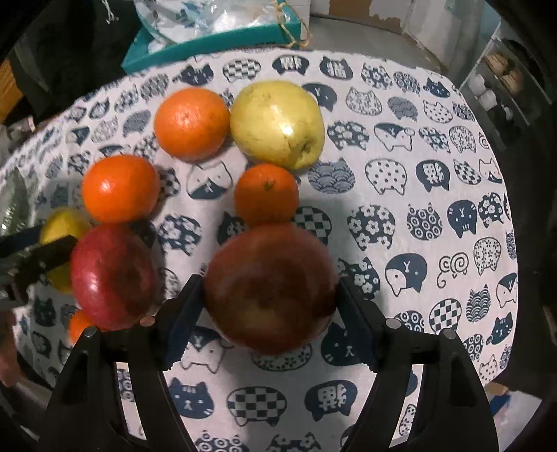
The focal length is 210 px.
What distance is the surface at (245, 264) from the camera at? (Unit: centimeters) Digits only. 10
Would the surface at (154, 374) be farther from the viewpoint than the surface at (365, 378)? no
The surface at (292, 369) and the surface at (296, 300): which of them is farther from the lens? surface at (292, 369)
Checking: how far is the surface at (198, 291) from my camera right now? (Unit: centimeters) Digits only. 10
